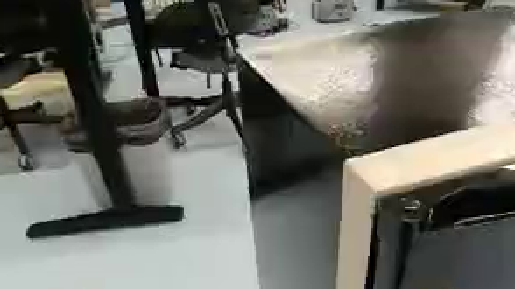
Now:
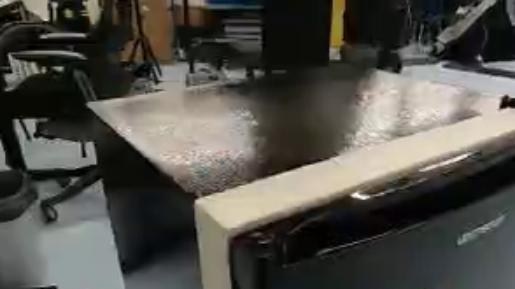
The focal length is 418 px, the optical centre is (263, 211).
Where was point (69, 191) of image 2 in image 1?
[196, 119]
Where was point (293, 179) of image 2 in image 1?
[445, 145]
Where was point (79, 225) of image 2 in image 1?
[202, 151]
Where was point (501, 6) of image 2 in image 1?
out of view
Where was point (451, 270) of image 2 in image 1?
out of view
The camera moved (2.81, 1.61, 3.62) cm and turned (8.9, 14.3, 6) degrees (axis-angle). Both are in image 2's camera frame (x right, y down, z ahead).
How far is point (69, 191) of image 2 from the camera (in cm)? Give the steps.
In image 1: (196, 119)
Lens distortion: small
Without the rotation = (196, 119) rotated by (-8.9, -14.3, -6) degrees = (78, 195)
Parallax in x = 78 - 69 = 9 px, too small to triangulate
Estimated depth ≈ 192.7 cm
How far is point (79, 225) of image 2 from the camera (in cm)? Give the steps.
In image 1: (202, 151)
Lens distortion: small
Without the rotation = (202, 151) rotated by (-8.9, -14.3, -6) degrees = (87, 227)
Parallax in x = 87 - 79 = 8 px, too small to triangulate
Estimated depth ≈ 176.5 cm
